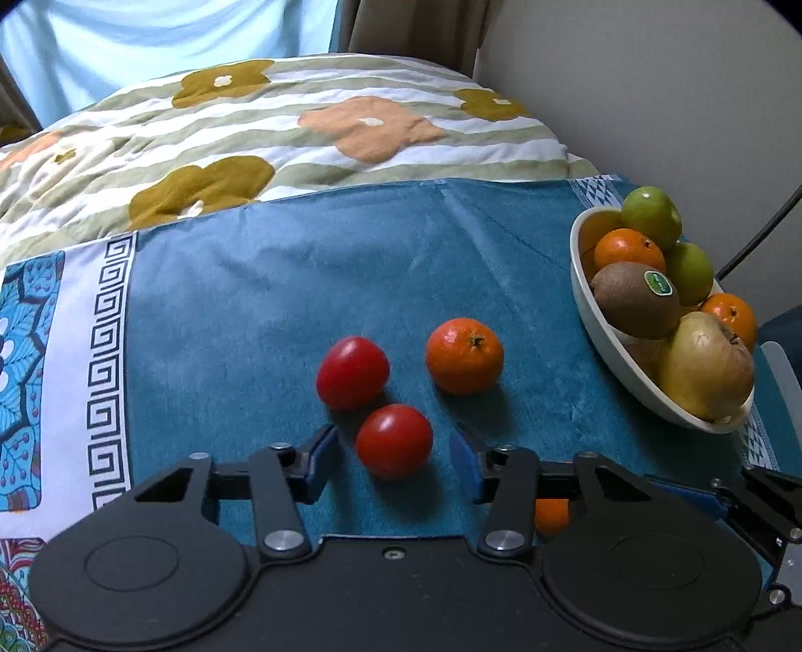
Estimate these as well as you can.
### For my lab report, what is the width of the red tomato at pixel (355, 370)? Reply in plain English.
The width across the red tomato at pixel (355, 370) works out to 1.1 in.

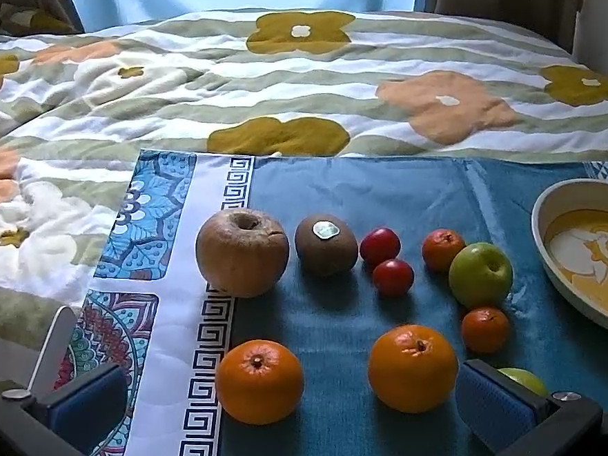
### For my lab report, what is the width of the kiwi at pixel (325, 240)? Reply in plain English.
The width across the kiwi at pixel (325, 240) works out to 1.9 in.

